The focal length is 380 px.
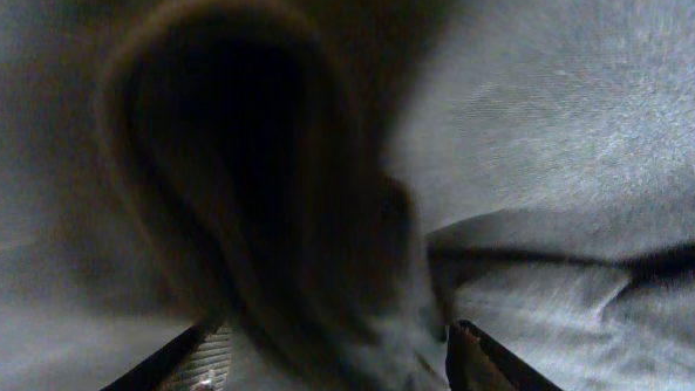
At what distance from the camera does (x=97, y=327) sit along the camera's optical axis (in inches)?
4.78

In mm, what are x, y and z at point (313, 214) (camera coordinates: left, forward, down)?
(9, 96, 5)

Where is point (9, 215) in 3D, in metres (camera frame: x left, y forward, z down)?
(0.091, 0.100, 0.006)

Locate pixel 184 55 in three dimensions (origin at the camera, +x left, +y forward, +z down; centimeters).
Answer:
(3.4, 7.8, -2.9)

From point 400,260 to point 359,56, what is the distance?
2.10 inches

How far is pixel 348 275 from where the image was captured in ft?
0.337

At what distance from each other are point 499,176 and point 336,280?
52mm

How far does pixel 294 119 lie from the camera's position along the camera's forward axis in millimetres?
85

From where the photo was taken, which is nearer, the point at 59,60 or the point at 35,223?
the point at 59,60

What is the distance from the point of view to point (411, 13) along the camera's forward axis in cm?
7.7

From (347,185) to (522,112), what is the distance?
0.154 ft

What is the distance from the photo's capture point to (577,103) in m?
0.094

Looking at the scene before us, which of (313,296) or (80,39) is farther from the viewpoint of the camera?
(313,296)

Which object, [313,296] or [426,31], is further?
[313,296]

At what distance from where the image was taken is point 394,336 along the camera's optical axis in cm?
11.2

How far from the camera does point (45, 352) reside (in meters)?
0.126

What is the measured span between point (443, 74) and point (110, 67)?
0.072 m

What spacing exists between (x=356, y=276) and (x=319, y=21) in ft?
0.208

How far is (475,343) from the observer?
0.259 ft

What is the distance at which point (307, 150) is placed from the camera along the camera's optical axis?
0.088 m

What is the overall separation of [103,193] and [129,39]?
41 mm
